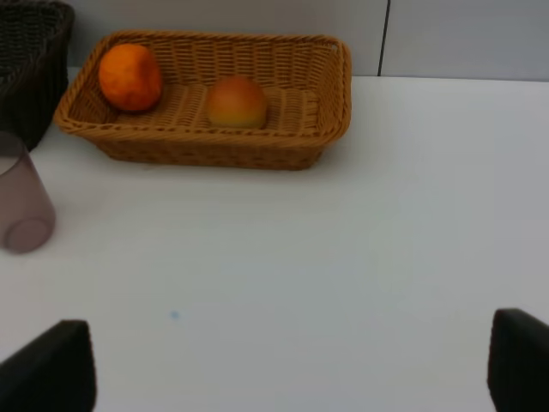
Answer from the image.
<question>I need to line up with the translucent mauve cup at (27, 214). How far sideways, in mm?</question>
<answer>left by 219</answer>
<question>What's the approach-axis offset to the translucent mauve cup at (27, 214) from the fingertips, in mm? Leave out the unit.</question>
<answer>324</answer>
